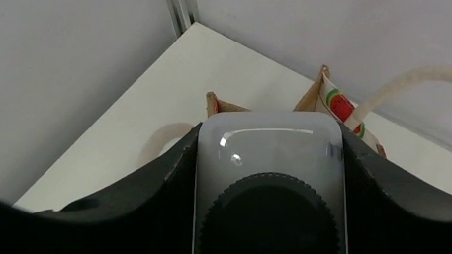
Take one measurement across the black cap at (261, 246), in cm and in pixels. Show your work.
Actual size ≈ 3.2 cm
Edge pixels: (200, 246), (337, 246)
Size in pixels = 337 - 200 = 137 px
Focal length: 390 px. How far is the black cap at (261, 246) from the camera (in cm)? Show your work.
Depth = focal length * actual size / size in pixels = 390 * 3.2 / 137 = 9.1 cm
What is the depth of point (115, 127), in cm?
48.8
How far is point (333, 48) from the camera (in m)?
0.470
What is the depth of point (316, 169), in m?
0.106
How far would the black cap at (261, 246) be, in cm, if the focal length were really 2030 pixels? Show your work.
Depth = focal length * actual size / size in pixels = 2030 * 3.2 / 137 = 47.4 cm
